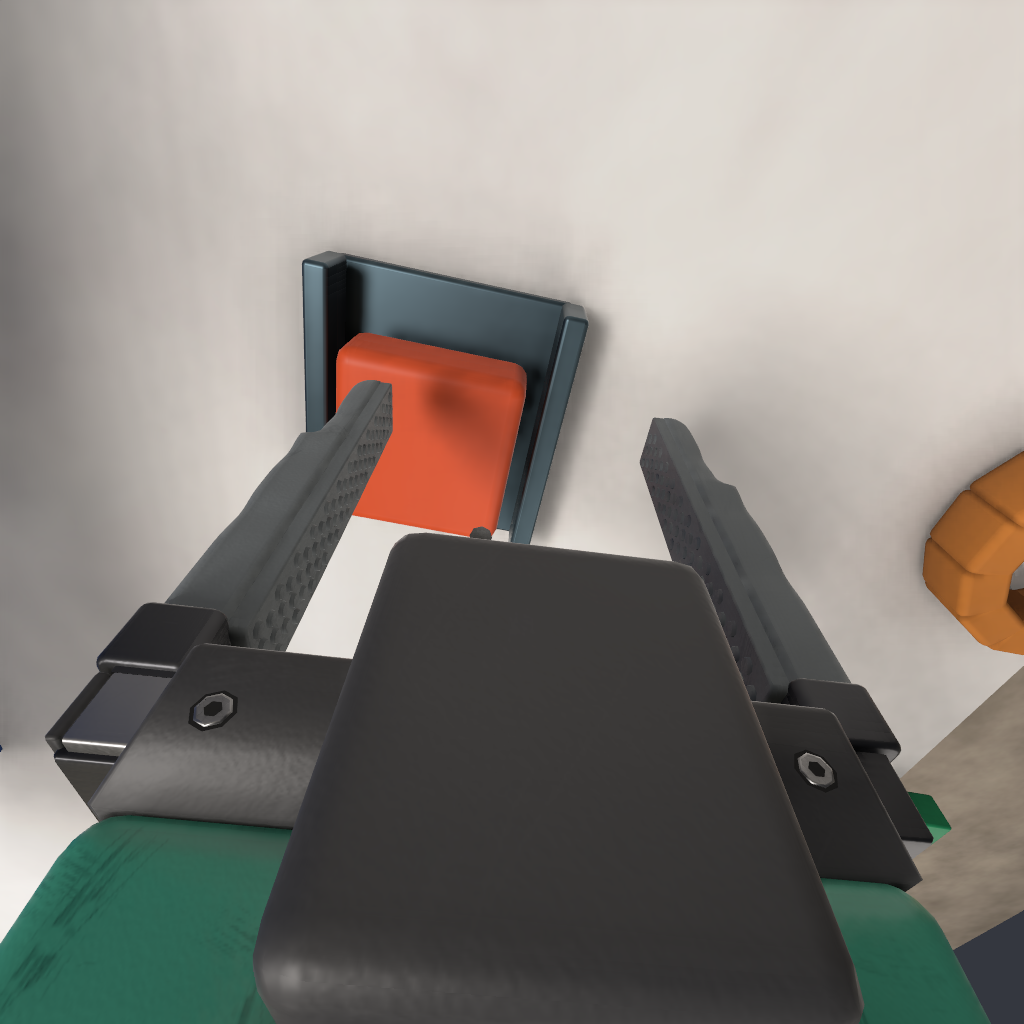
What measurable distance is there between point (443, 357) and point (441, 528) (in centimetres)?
7.2

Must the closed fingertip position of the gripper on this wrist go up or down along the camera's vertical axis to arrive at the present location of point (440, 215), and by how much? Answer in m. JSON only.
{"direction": "up", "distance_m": 0.089}

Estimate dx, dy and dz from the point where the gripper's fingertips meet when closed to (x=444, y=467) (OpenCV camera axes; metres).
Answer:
(-0.030, 0.010, 0.045)

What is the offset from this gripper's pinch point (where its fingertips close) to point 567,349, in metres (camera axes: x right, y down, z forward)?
(0.019, -0.036, 0.039)

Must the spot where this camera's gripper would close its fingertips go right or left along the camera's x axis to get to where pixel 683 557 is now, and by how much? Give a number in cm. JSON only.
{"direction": "right", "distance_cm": 3.8}

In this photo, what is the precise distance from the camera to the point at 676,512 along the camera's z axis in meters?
0.132

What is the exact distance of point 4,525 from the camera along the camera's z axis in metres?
0.301

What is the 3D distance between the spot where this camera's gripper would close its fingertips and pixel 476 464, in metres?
0.047

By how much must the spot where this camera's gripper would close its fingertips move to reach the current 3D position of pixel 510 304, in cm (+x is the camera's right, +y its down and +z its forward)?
(-0.3, -5.9, 5.2)

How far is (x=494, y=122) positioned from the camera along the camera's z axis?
0.189 meters

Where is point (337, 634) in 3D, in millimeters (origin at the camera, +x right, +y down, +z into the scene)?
(-113, 80, 338)

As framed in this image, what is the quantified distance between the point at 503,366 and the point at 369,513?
8.4 centimetres

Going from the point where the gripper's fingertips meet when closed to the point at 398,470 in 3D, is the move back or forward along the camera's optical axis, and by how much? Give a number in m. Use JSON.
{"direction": "forward", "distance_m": 0.046}

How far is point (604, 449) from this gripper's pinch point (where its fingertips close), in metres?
0.102

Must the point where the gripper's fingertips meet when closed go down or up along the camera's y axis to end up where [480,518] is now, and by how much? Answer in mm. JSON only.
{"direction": "down", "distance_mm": 31}

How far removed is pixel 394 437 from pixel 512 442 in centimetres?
4.6

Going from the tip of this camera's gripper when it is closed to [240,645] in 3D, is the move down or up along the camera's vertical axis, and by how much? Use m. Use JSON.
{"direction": "down", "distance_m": 0.049}

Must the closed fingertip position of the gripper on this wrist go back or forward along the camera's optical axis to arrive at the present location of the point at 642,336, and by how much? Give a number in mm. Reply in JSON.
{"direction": "forward", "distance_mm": 62}

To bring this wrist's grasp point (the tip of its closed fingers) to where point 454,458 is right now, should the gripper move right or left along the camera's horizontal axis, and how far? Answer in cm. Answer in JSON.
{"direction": "left", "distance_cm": 2.6}

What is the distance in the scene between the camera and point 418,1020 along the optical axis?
25 mm
